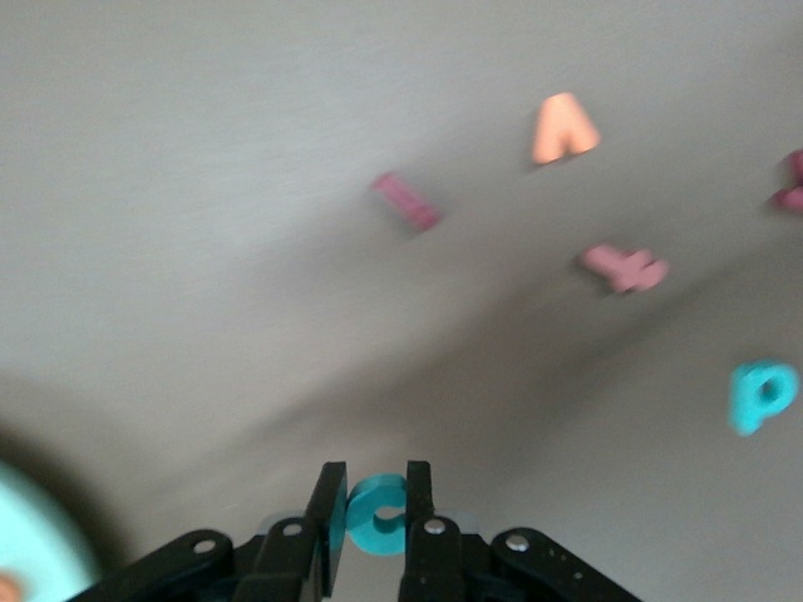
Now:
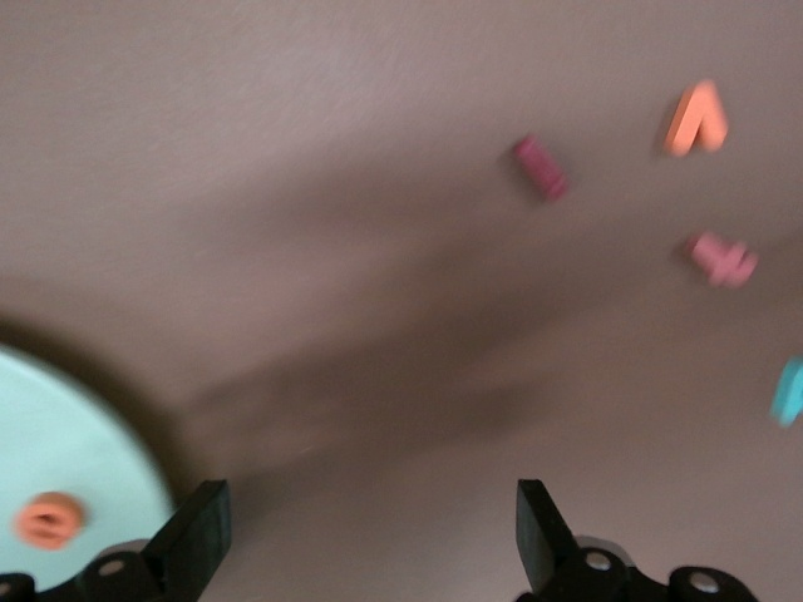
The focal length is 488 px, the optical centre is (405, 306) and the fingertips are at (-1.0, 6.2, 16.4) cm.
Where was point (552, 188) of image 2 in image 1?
[420, 219]
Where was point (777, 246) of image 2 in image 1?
[685, 245]
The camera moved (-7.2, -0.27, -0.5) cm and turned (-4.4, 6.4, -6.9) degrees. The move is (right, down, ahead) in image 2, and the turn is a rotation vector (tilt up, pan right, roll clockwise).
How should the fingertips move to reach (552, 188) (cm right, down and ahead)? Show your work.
In image 1: (420, 219)
Lens distortion: small
With the camera's turn undone = (420, 219) rotated by (4.4, -6.4, 6.9) degrees = (378, 179)
Parallax in x = 378 - 552 = -174 px
Pixels from centre = 378 - 405 = -27 px
Depth = (focal length · move right - pixels from centre · move ahead) / parallax = (488 · (-7.2) - (-27) · (-0.5)) / (-174) = (-3513.6 - 13.5) / (-174) = -3527.1 / (-174) = 20.3 cm
Right of the camera = (x - centre x) · depth / focal length = (552 - 405) · 20.3 / 488 = 6.1 cm
Down from the camera = (y - centre y) · depth / focal length = (188 - 306) · 20.3 / 488 = -4.9 cm
Offset = (right, down, depth) - fingertips = (6.1, -4.9, 20.3) - (-1.0, 6.2, 16.4) = (7.1, -11.1, 3.9) cm
Between the fingers? no
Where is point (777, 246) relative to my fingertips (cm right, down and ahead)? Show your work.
In image 1: (685, 245)
Lens distortion: small
With the camera's turn undone = (685, 245) rotated by (4.4, -6.4, 6.9) degrees = (626, 241)
Parallax in x = 626 - 777 = -151 px
Pixels from centre = 626 - 405 = 221 px
Depth = (focal length · move right - pixels from centre · move ahead) / parallax = (488 · (-7.2) - 221 · (-0.5)) / (-151) = (-3513.6 - (-110.5)) / (-151) = -3403.1 / (-151) = 22.5 cm
Right of the camera ≈ 17.4 cm
Down from the camera ≈ -2.8 cm
Offset = (right, down, depth) - fingertips = (17.4, -2.8, 22.5) - (-1.0, 6.2, 16.4) = (18.4, -9.0, 6.1) cm
Between the fingers? no
